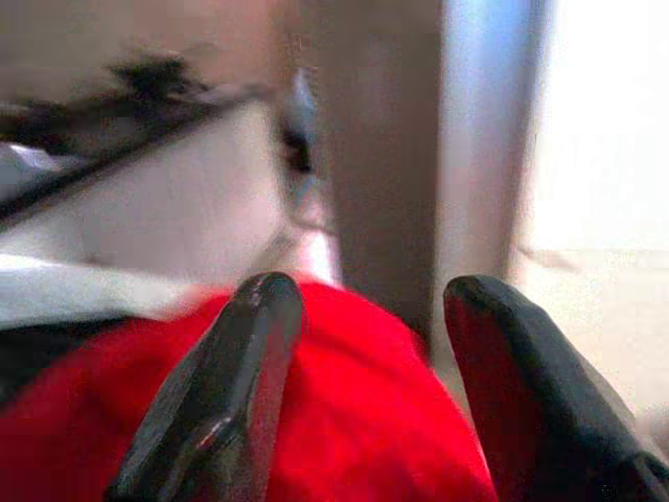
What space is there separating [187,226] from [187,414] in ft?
2.996

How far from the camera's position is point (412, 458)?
10.5 centimetres

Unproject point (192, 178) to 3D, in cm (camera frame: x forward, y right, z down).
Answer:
(91.4, -31.3, -15.6)

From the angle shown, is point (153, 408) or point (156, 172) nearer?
point (153, 408)

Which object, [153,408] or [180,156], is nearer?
[153,408]

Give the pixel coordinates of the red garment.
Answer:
(345, 417)

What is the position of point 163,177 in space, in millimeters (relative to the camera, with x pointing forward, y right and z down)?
(872, -359, -151)

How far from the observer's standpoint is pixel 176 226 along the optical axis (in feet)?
2.943

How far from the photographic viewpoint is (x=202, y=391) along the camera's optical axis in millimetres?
62

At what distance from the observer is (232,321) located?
7.4cm

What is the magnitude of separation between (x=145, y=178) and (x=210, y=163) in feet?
0.484

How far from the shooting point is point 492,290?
0.086 metres

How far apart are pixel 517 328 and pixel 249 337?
0.148 ft

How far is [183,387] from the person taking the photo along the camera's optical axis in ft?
0.207

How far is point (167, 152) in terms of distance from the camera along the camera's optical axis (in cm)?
87.0

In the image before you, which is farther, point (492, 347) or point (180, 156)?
point (180, 156)

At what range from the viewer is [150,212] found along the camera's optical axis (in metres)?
0.864
